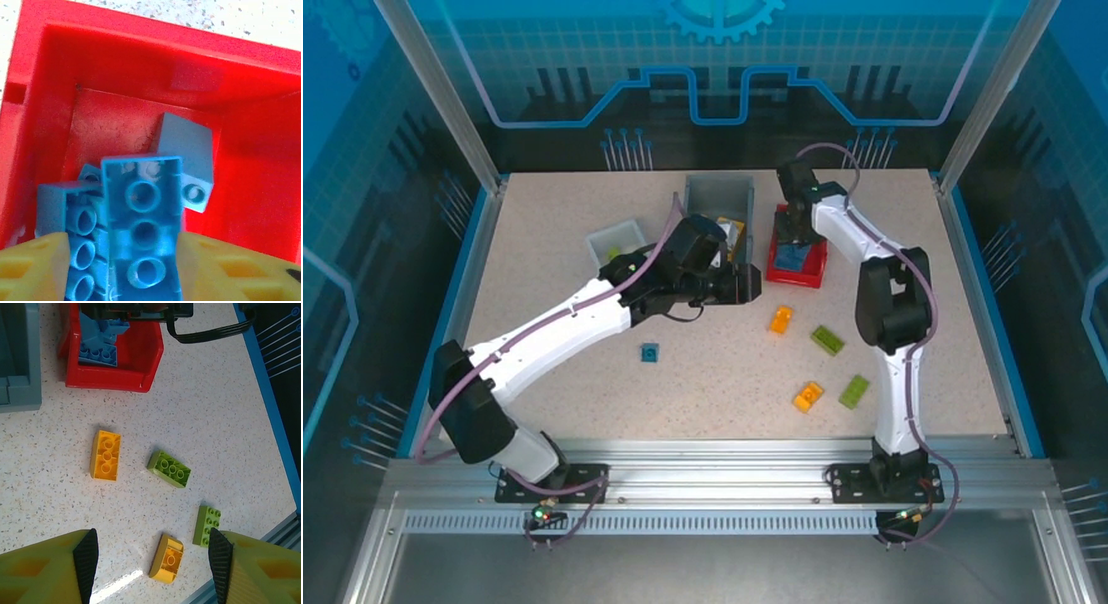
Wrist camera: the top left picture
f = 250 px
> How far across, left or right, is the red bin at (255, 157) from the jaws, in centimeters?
6.5 cm right
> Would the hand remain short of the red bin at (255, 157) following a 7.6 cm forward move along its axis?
No
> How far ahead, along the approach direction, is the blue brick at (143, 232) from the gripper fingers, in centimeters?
About 1.0 cm
